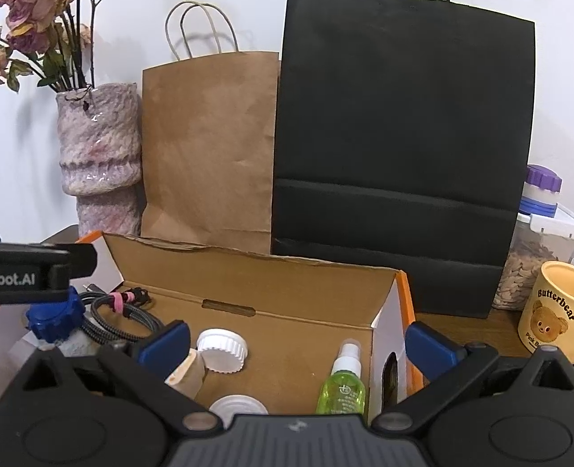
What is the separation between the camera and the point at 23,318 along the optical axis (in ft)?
0.736

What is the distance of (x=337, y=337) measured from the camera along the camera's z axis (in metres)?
0.299

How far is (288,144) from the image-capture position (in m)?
0.320

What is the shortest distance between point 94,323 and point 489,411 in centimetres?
27.2

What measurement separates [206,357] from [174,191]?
0.838ft

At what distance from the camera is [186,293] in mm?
348

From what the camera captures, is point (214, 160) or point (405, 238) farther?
point (214, 160)

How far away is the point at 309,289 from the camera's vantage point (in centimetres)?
30.8

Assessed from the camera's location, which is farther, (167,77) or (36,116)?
(36,116)

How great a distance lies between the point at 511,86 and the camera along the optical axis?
0.238 meters

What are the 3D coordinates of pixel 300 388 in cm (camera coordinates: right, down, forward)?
(1.0, 12.2, 24.2)

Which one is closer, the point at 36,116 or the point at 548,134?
the point at 548,134

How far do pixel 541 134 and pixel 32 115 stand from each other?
0.928 metres

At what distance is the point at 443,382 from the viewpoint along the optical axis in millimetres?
66

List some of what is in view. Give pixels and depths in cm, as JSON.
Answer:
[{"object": "open cardboard box", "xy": [253, 276], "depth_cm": 31.8}, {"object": "small green spray bottle", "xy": [343, 383], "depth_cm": 21.1}, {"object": "white ridged cap", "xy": [222, 350], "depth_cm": 23.4}, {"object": "blue cap", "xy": [55, 317], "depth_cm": 20.3}, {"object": "jar", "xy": [539, 244], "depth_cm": 28.8}, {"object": "yellow bear mug", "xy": [565, 315], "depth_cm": 22.3}]

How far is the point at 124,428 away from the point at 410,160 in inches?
12.03

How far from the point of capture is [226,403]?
0.204m

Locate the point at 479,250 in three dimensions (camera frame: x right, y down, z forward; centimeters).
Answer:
(19.8, 1.7, 30.1)
